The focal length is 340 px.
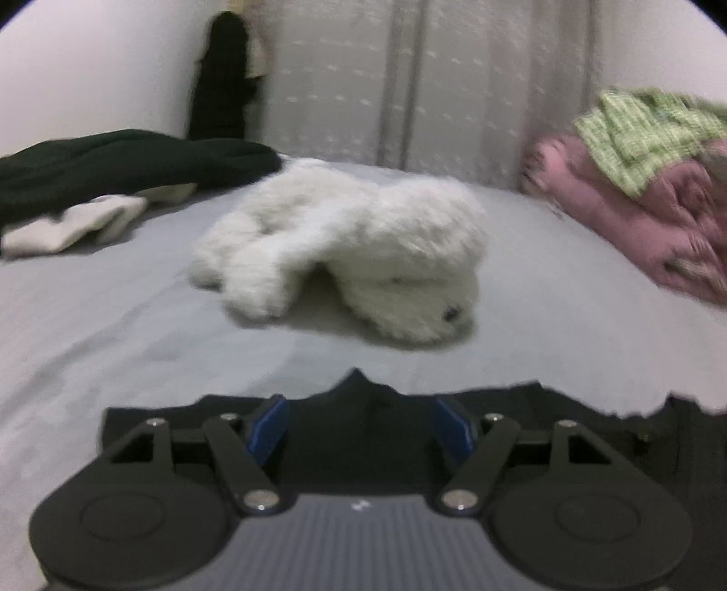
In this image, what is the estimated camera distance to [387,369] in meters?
0.22

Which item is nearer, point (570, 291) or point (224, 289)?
point (224, 289)

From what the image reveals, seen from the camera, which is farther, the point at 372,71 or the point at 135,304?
the point at 372,71

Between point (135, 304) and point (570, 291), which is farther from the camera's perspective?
point (570, 291)

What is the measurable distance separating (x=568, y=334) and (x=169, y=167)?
631 millimetres

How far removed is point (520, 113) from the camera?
1.63m

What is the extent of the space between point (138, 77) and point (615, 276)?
2136 millimetres

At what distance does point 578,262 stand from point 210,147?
2.391ft

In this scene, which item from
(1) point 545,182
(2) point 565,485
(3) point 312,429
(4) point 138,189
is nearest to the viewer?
(2) point 565,485

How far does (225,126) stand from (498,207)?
183.0 cm

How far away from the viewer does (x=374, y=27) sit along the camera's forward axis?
148.0 centimetres

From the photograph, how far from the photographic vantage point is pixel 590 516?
0.147ft

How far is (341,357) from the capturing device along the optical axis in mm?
227

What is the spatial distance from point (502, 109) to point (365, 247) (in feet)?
6.79

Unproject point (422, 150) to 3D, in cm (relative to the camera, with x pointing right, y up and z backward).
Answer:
(37.7, 103.4, -186.4)

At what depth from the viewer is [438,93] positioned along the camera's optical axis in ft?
5.46

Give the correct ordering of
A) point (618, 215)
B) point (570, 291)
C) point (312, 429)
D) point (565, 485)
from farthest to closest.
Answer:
point (618, 215), point (570, 291), point (312, 429), point (565, 485)

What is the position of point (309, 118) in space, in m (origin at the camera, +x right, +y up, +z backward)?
(-0.322, 1.267, -1.851)

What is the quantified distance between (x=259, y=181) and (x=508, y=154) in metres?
1.72

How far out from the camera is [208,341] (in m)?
0.22

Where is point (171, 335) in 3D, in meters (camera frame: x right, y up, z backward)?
(-0.139, -0.011, -0.222)

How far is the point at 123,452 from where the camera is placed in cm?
7.0

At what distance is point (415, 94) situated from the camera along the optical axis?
66.35 inches
